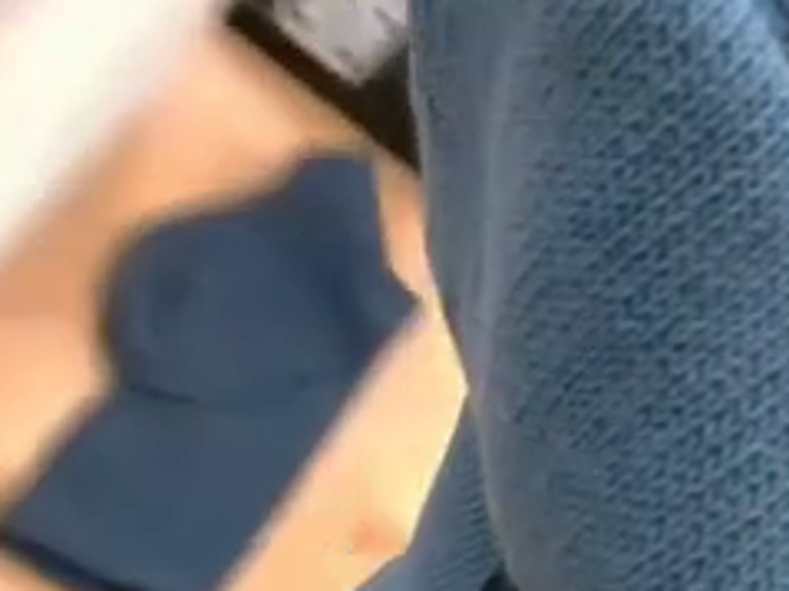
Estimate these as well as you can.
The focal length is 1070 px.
If arms enter from the left and right edges of the photo and the nearer arm always does the grasp, should the right arm take the grey-blue cloth @ <770, 113>? Answer in JSON.
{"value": "yes"}
To back away from the navy cloth @ <259, 302>, should the gripper move toward the right or left side of the image? Answer in JSON.
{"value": "right"}
Poking the grey-blue cloth @ <770, 113> so it moves toward the image's vertical centre line: right or left side? Answer in JSON.
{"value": "right"}
